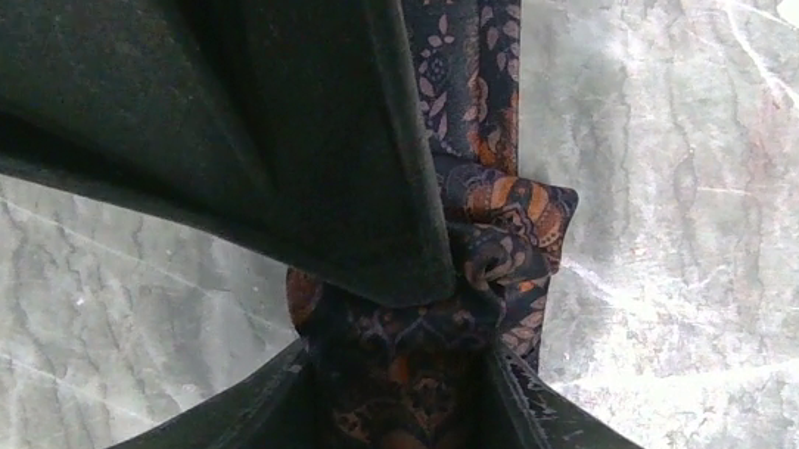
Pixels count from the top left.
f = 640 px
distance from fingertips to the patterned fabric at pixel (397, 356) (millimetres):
29
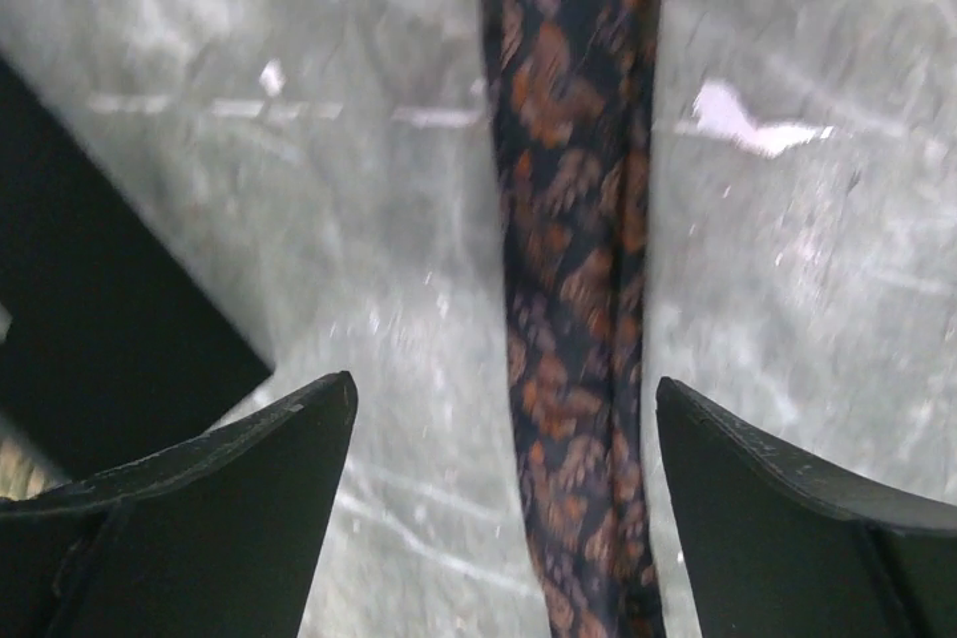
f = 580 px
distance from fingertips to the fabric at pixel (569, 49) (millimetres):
89
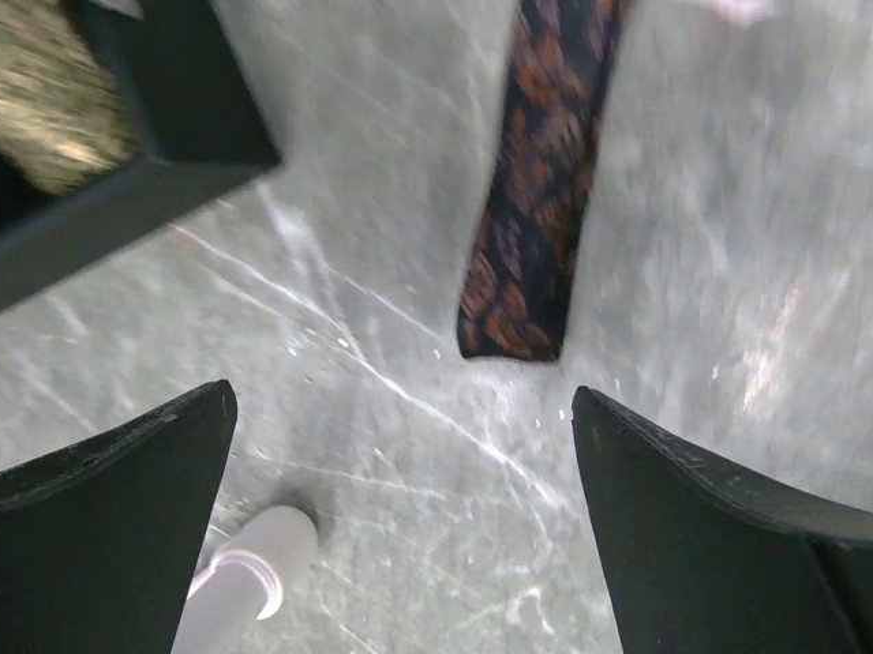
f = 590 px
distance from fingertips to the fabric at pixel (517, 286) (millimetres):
69
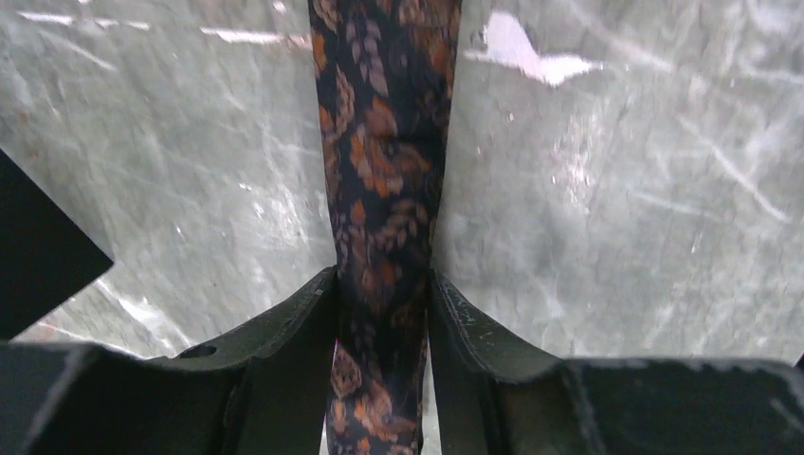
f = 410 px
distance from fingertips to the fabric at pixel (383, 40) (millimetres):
80
